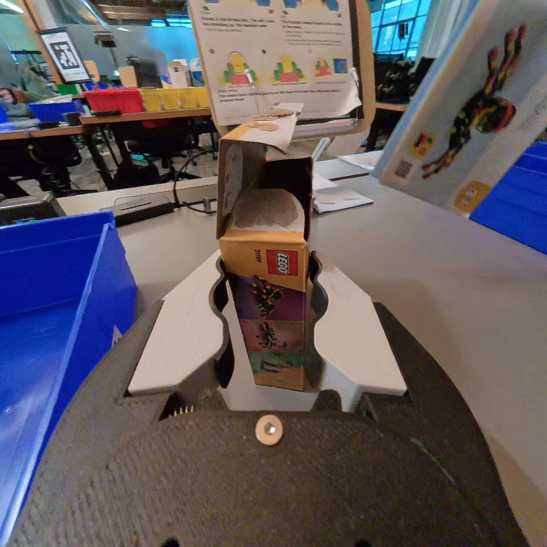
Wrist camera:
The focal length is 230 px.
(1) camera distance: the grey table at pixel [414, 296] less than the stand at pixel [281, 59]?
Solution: Yes.
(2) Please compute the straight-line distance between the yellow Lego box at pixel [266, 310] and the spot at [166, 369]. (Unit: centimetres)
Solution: 7.7
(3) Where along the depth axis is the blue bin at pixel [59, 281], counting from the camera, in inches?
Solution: 10.9
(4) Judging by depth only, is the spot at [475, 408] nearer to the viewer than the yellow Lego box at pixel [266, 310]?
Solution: No.
